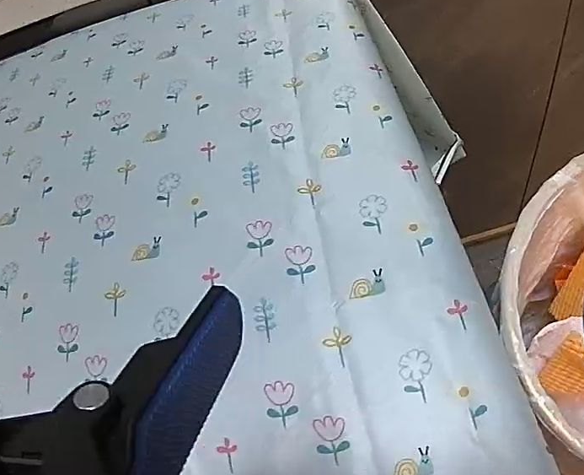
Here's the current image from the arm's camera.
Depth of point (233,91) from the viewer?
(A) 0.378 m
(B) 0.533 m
A
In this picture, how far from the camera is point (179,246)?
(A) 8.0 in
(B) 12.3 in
B
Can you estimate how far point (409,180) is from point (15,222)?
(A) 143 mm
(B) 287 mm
B
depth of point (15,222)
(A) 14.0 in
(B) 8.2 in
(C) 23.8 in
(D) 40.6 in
A
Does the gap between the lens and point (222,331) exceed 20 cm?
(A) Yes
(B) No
B
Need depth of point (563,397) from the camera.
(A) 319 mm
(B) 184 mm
A
